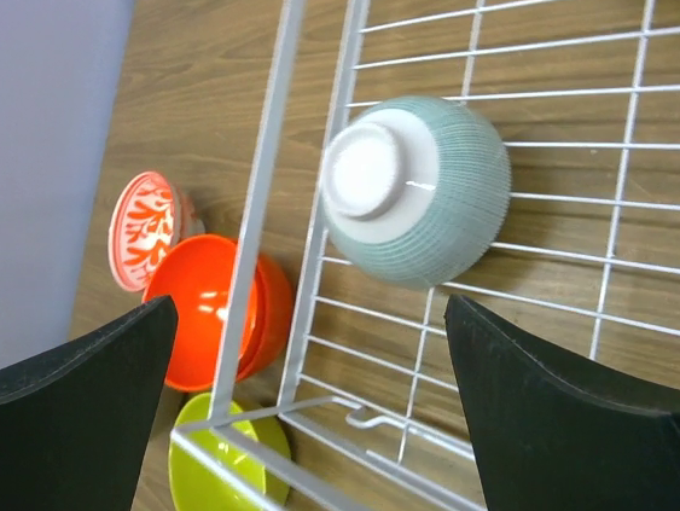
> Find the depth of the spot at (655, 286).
24.2cm
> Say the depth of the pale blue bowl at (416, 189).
22.6cm
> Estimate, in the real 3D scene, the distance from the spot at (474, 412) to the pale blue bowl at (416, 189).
12.6cm
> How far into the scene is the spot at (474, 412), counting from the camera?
12.3cm
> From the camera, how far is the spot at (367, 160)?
23.1cm
